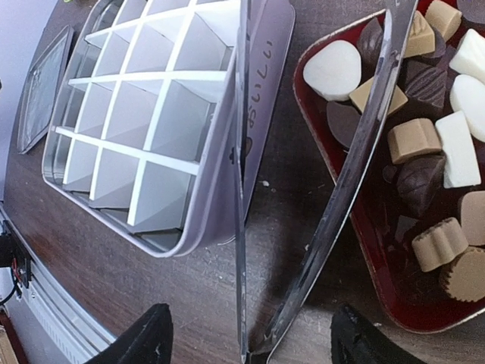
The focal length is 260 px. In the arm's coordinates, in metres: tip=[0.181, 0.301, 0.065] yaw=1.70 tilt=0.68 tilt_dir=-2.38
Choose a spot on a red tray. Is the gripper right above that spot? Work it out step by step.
Red tray: pixel (411, 296)
Going straight down, the gripper lands at: (291, 282)
Offset right in the picture ≈ 0.071 m
Offset up in the picture ≈ -0.006 m
Picture right, in the arm's axes = (cos(yaw), sin(yaw)) = (cos(1.70), sin(1.70)) = (-0.129, 0.992)
Picture up, in the arm's axes = (-sin(yaw), cos(yaw)) = (-0.992, -0.129)
Move = offset right × picture right + offset up × picture up = 0.071 × (-0.129, 0.992) + (-0.006) × (-0.992, -0.129) = (-0.003, 0.071) m
Target = tip + move = (0.181, 0.301) + (-0.003, 0.071) = (0.178, 0.372) m
Length of the move = √((-0.003)² + 0.071²) = 0.071 m
Lined up (within 0.02 m)? 0.071 ≥ 0.02, so no
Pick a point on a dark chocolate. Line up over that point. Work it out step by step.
Dark chocolate: pixel (369, 42)
Going straight down, the gripper lands at: (291, 282)
Offset right in the picture ≈ 0.057 m
Offset up in the picture ≈ 0.127 m
Picture right, in the arm's axes = (cos(yaw), sin(yaw)) = (cos(1.70), sin(1.70)) = (-0.129, 0.992)
Picture up, in the arm's axes = (-sin(yaw), cos(yaw)) = (-0.992, -0.129)
Move = offset right × picture right + offset up × picture up = 0.057 × (-0.129, 0.992) + 0.127 × (-0.992, -0.129) = (-0.133, 0.040) m
Target = tip + move = (0.181, 0.301) + (-0.133, 0.040) = (0.048, 0.341) m
Length of the move = √((-0.133)² + 0.040²) = 0.139 m
Lined up before the move (within 0.02 m)? 0.139 ≥ 0.02, so no
